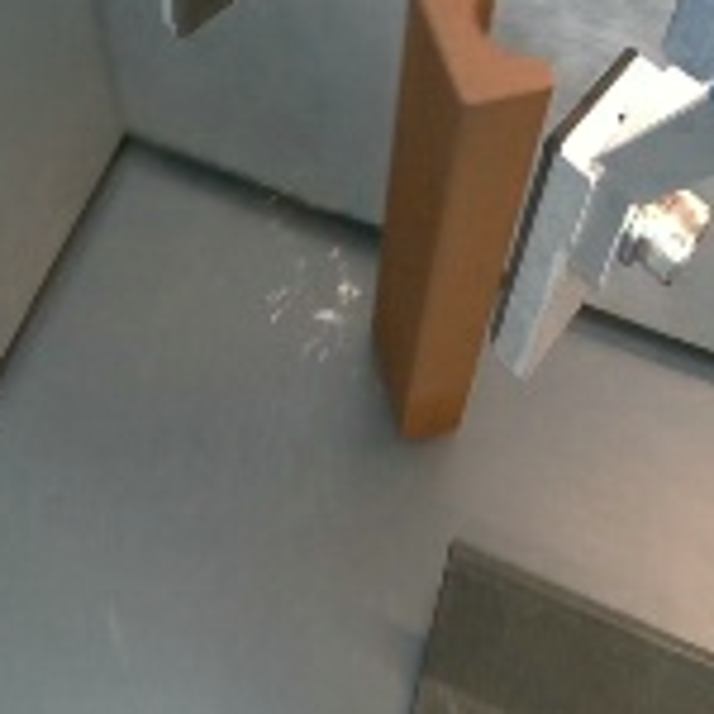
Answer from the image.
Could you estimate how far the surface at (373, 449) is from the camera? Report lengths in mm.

around 329 millimeters

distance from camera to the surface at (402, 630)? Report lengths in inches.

around 11.7 inches

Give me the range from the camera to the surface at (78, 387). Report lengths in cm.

around 32.9 centimeters

